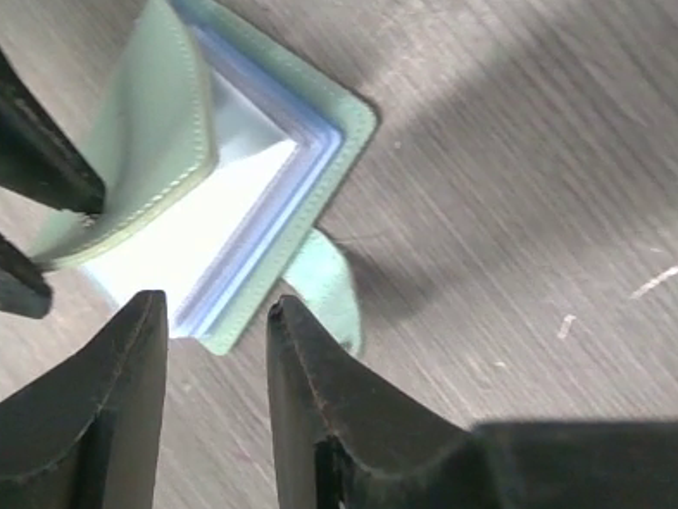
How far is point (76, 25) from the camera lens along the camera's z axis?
0.230m

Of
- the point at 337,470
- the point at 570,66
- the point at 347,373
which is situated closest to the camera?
the point at 337,470

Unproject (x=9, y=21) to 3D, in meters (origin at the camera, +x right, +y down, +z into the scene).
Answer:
(-0.113, -0.080, 0.239)

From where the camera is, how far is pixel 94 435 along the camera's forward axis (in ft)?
0.251

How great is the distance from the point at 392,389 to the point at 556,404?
14.0 cm

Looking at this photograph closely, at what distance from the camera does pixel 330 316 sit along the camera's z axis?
23.9 centimetres

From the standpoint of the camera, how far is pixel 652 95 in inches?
7.30

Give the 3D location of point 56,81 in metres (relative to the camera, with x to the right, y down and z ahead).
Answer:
(-0.097, -0.059, 0.242)

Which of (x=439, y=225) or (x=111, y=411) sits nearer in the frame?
(x=111, y=411)

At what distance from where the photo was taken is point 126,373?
9.7cm

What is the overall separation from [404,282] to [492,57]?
6.9 cm

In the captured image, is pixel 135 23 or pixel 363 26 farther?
pixel 135 23

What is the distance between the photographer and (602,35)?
0.602ft

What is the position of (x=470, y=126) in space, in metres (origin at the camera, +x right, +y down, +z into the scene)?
(0.034, -0.034, 0.202)

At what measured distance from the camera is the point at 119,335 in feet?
0.370

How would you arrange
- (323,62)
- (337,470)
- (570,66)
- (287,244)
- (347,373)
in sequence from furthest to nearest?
(287,244) > (323,62) > (570,66) > (347,373) > (337,470)

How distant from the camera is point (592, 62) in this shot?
7.35 inches

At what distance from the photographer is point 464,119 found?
20.2 cm

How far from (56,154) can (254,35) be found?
0.068 metres

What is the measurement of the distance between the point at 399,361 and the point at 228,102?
3.74 inches

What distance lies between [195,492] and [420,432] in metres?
0.232

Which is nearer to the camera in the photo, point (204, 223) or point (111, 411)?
point (111, 411)
